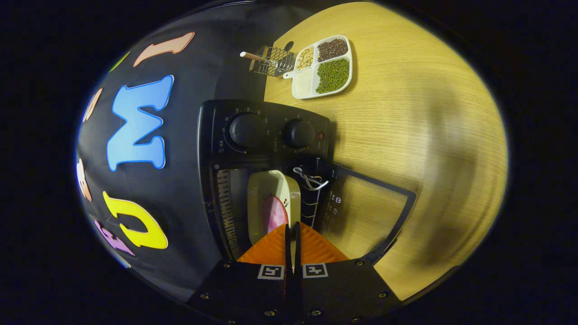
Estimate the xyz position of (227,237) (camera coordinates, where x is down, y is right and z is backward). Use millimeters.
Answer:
(112, -87, -166)

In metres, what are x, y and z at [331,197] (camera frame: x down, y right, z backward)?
(0.050, 0.058, -0.197)

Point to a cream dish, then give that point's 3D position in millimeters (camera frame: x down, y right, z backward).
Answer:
(294, 196), at (31, 4, -131)

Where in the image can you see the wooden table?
(420, 149)

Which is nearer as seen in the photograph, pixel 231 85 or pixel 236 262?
pixel 236 262

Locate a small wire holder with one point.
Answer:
[273, 63]

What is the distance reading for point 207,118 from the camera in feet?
0.39

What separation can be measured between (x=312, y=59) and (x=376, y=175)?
261mm

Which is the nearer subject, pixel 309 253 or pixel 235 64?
pixel 309 253

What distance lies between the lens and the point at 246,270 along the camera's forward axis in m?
0.06

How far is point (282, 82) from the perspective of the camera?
0.34 metres

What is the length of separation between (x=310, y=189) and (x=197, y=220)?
49.5cm

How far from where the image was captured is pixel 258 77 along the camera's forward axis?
16.69 inches

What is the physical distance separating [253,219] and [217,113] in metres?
0.17

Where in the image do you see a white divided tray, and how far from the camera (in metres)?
(323, 67), 0.197 metres

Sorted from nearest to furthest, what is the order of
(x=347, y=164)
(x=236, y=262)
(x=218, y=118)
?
1. (x=236, y=262)
2. (x=218, y=118)
3. (x=347, y=164)

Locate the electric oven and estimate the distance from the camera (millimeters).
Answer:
[266,135], 153 millimeters

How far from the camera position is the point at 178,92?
316mm

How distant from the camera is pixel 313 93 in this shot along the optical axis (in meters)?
0.23

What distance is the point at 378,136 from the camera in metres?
0.16

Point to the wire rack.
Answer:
(311, 198)

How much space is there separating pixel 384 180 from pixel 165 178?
0.58 metres

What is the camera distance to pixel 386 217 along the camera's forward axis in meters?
0.13
